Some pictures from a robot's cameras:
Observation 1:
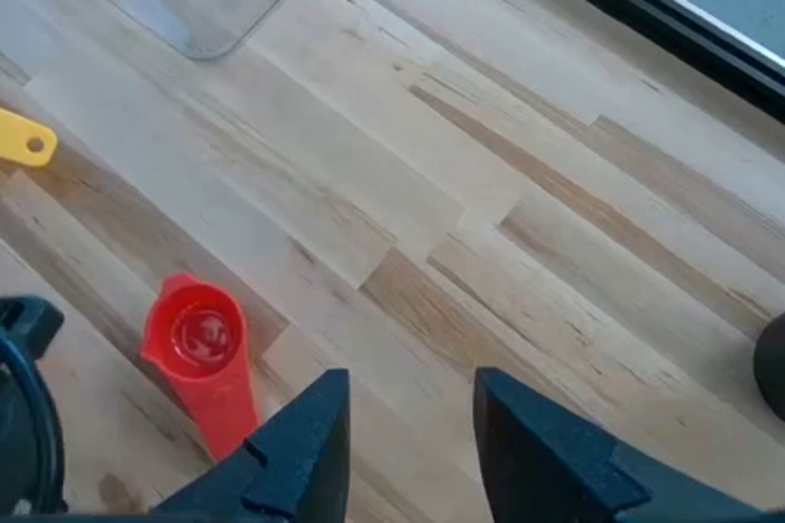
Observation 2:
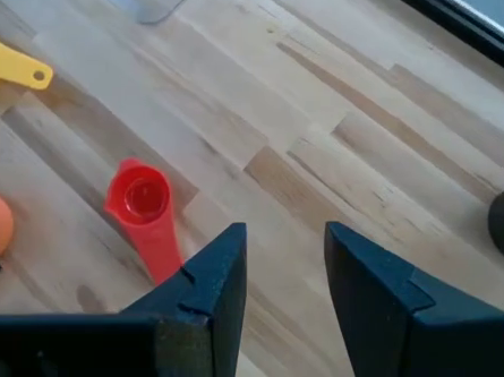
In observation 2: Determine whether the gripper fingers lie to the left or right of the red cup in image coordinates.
right
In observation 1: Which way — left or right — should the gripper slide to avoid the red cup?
right
